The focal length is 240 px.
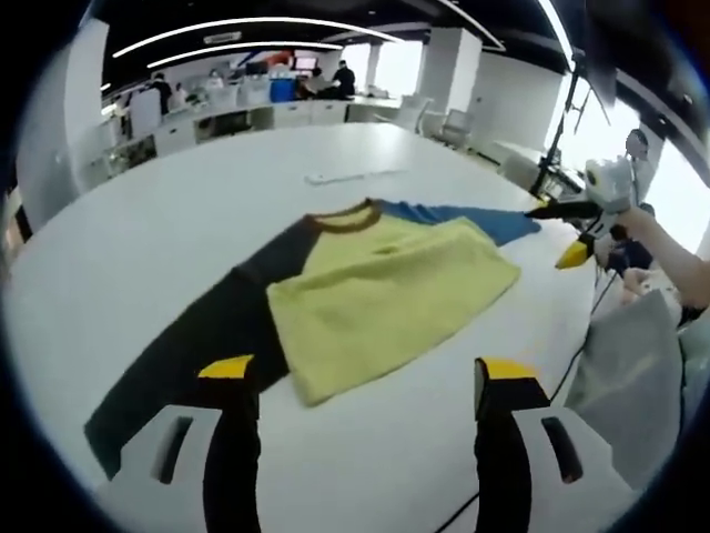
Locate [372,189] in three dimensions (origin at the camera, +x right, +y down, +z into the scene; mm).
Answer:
(17, -151, 480)

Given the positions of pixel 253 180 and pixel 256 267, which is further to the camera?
pixel 253 180

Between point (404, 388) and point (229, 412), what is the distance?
169mm

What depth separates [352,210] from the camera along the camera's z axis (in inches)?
15.83

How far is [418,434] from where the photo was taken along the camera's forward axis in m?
0.158

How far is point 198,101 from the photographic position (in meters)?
2.921

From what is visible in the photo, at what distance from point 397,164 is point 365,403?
0.608 metres

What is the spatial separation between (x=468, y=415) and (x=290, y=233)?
0.323m

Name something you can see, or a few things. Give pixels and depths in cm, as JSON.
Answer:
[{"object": "shirt", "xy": [377, 289], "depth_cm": 26.3}, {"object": "counter", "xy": [165, 223], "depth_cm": 31.6}]

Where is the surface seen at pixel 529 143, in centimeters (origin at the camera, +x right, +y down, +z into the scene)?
(315.7, -223.3, 324.4)

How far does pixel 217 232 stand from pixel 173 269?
0.096 meters

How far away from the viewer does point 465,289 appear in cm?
29.7

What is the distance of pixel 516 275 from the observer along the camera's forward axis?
1.075ft

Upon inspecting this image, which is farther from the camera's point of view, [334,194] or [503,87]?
[503,87]

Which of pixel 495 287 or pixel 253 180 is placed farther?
pixel 253 180

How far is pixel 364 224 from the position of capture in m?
0.373

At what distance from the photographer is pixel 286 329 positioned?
0.656ft

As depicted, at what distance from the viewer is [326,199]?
42.5 cm
